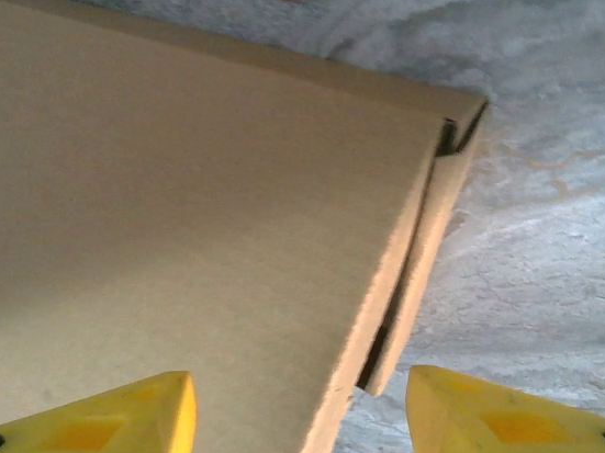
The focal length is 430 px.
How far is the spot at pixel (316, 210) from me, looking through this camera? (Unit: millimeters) Its depth is about 140 millimeters.
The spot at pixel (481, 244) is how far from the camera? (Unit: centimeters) The depth is 21.1 centimeters.
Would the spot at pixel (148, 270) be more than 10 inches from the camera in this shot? no
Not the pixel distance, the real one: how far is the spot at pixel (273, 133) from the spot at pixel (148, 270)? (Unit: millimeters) Looks like 69 millimeters.
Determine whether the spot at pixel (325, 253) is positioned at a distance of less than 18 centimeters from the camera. yes
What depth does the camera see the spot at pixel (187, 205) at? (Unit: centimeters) Roughly 15.8 centimeters.
